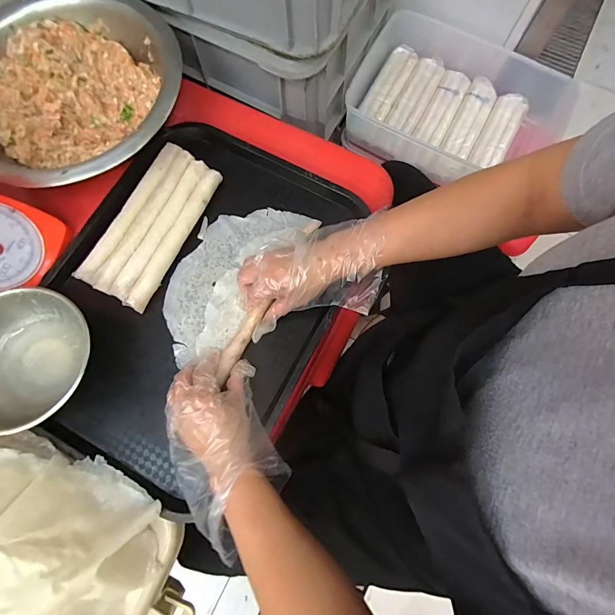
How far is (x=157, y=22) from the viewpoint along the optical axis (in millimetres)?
488

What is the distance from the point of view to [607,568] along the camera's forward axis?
13.0cm

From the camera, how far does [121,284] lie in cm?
44.9

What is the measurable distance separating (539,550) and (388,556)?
290 millimetres

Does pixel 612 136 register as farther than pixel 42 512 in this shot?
No

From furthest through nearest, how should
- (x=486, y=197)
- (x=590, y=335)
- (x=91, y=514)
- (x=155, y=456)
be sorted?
1. (x=155, y=456)
2. (x=91, y=514)
3. (x=486, y=197)
4. (x=590, y=335)

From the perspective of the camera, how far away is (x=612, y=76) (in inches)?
52.05

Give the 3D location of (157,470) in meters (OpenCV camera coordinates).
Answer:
(-0.172, 0.187, 0.410)

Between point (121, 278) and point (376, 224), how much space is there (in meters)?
0.32

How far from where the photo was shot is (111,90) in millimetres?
515

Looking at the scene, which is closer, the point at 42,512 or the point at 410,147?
the point at 42,512

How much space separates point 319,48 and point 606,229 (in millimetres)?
432

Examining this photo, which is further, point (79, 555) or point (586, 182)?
point (79, 555)

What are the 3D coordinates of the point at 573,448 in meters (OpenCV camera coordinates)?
(0.123, 0.065, 0.165)

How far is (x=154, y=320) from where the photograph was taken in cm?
45.8

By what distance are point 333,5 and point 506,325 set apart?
457 mm

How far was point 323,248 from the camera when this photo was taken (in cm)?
39.4

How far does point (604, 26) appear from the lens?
1.32 meters

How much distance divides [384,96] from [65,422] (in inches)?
30.34

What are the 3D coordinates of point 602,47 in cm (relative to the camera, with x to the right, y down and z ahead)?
(109.1, -96.1, 132.2)

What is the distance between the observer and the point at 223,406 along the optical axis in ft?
1.22

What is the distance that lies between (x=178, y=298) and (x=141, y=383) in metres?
0.12

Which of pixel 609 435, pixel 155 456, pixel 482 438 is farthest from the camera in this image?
pixel 155 456
